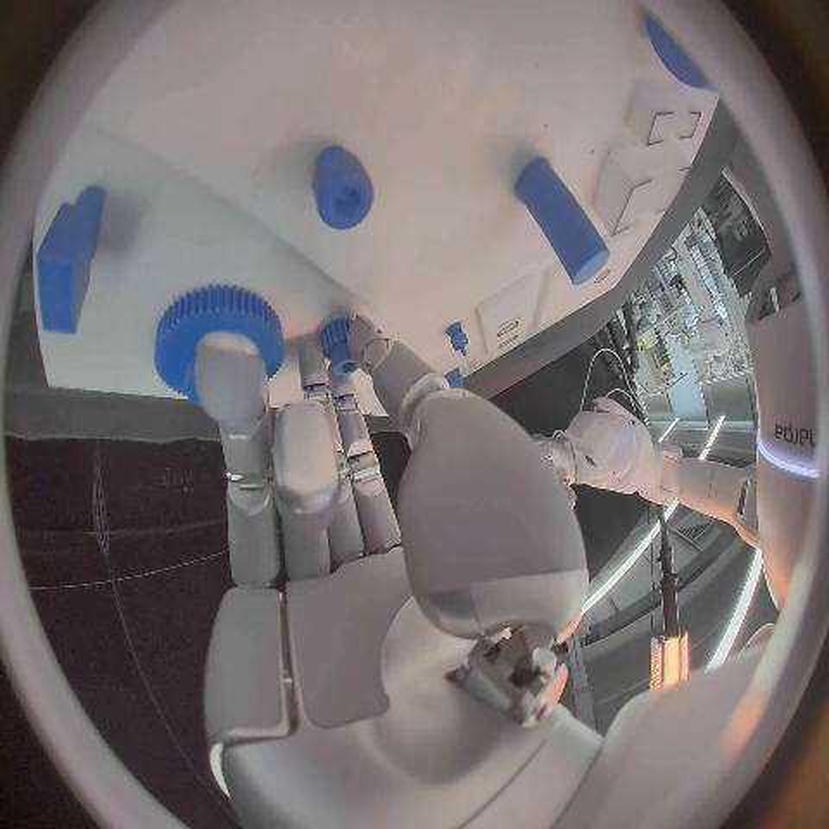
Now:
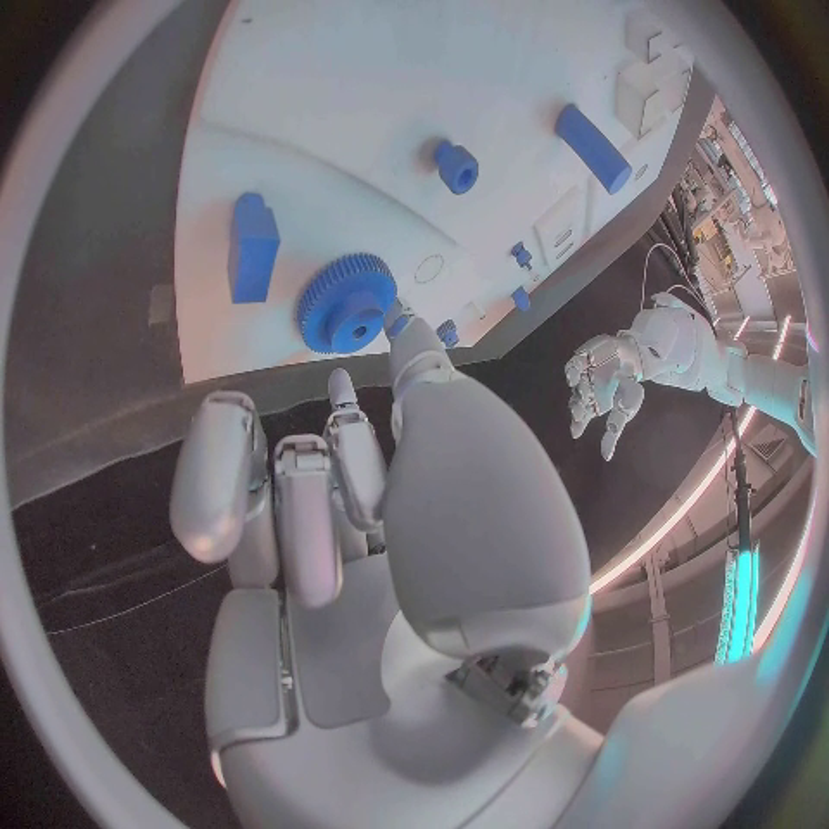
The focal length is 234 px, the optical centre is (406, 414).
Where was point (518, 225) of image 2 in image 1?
[457, 303]
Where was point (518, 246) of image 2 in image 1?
[455, 326]
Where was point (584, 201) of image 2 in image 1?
[537, 293]
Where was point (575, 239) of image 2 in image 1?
[521, 332]
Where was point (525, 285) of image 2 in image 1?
[461, 369]
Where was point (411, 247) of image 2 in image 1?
[308, 296]
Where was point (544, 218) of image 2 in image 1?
[489, 302]
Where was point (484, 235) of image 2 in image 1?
[406, 303]
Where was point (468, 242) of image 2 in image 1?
[383, 307]
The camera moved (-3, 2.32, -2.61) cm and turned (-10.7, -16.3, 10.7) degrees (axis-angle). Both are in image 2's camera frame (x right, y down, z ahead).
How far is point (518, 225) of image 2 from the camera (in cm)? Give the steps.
Match in image 1: (457, 303)
Lens distortion: too large to triangulate
Depth by eye ≈ 15.2 cm
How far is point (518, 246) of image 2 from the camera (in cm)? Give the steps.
Match in image 1: (455, 326)
Lens distortion: too large to triangulate
Depth by eye ≈ 17.7 cm
